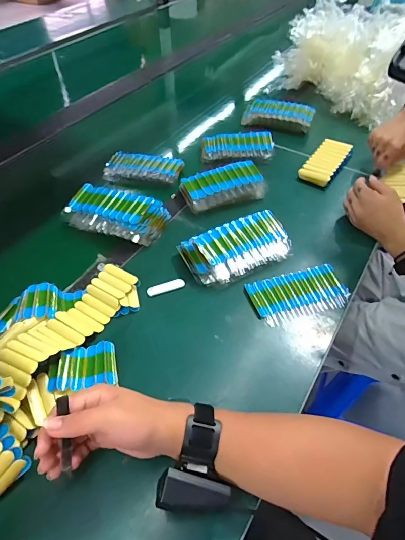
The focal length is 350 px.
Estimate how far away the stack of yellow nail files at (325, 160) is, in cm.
77.4
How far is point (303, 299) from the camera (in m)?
0.55
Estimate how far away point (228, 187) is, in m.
0.68
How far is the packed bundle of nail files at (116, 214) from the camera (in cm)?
63.8
